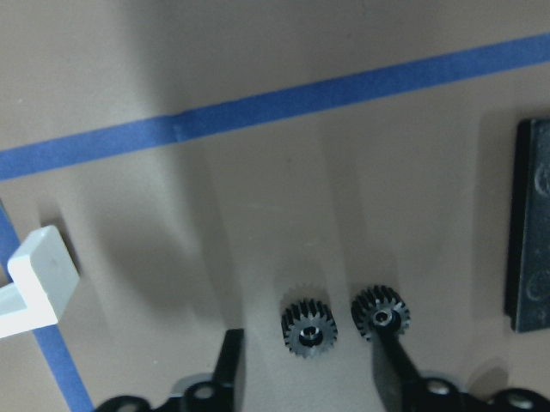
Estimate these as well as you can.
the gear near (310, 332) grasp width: 21 millimetres.
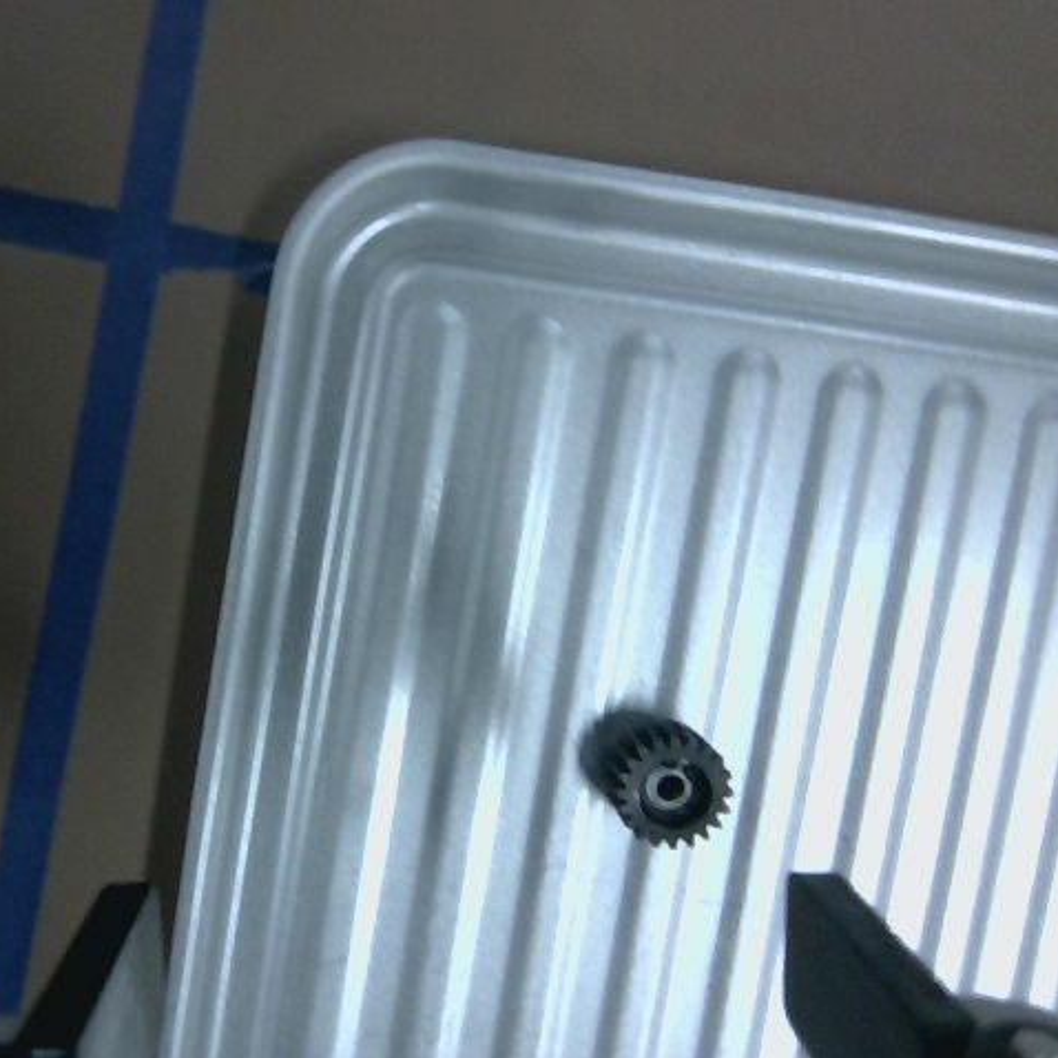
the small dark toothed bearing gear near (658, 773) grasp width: 28 millimetres.
